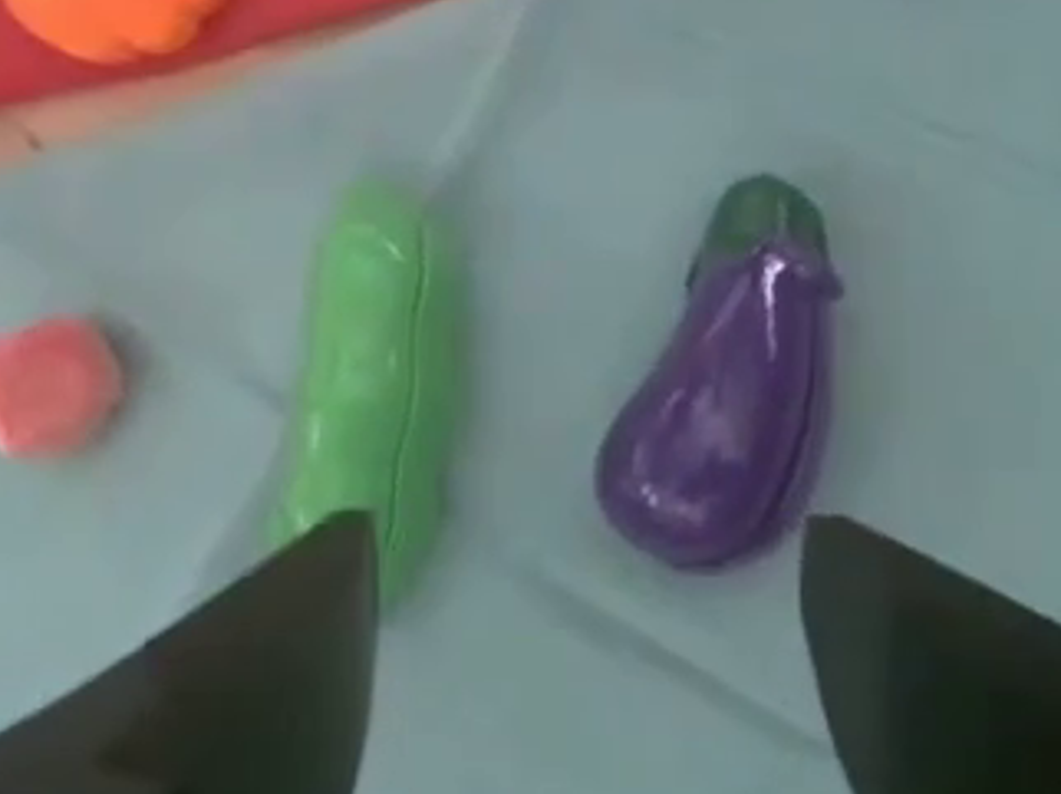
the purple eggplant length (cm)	6.8
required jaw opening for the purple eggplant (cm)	3.1
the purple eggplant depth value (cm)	18.4
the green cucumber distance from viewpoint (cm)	20.2
